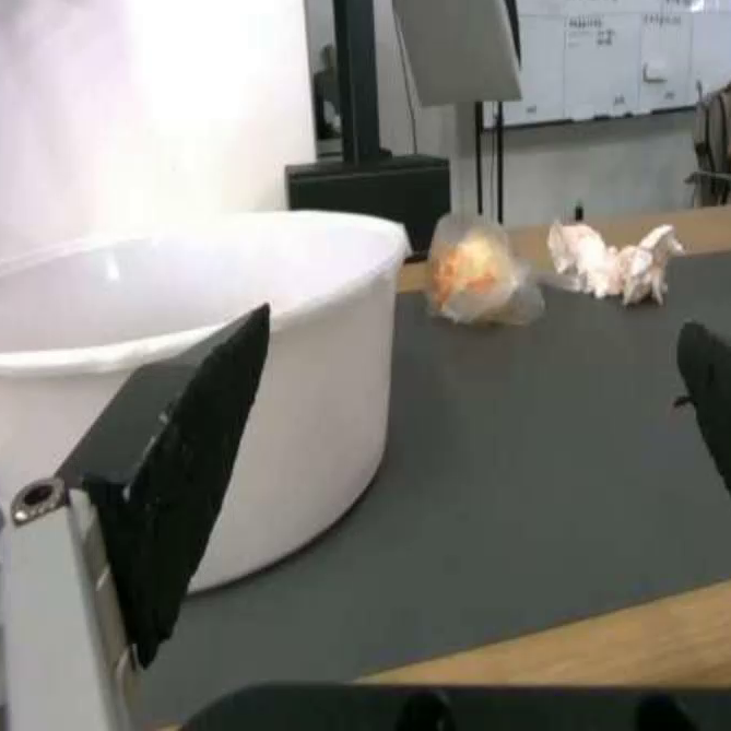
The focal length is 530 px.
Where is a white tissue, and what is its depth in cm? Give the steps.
Location: (629, 273)
Edge pixels: (553, 263), (667, 266)
Span in pixels = sqrt((667 - 553)**2 + (266 - 263)**2) = 114 px
Physical span ~ 10.5 cm
Distance from the camera = focal length * physical span / span in pixels = 530 * 10.5 / 114 = 48.8 cm
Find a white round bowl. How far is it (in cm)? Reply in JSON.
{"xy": [39, 366], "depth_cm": 16.4}
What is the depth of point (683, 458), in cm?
28.5
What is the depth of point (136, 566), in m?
0.078
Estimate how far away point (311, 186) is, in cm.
60.9
